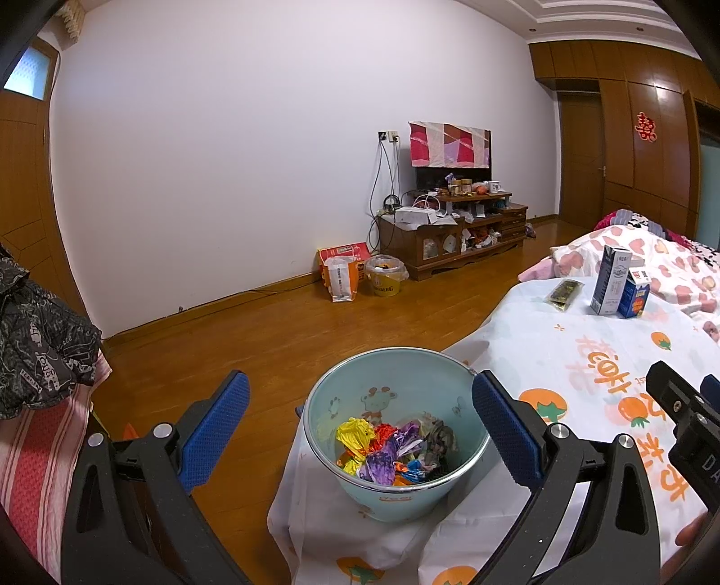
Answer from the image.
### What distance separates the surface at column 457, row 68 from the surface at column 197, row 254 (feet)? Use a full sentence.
The distance from the surface at column 457, row 68 to the surface at column 197, row 254 is 9.1 ft.

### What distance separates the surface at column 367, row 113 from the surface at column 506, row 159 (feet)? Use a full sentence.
The distance from the surface at column 367, row 113 to the surface at column 506, row 159 is 5.7 ft.

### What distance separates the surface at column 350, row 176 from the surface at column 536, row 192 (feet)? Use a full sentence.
The distance from the surface at column 350, row 176 to the surface at column 536, row 192 is 9.0 ft.

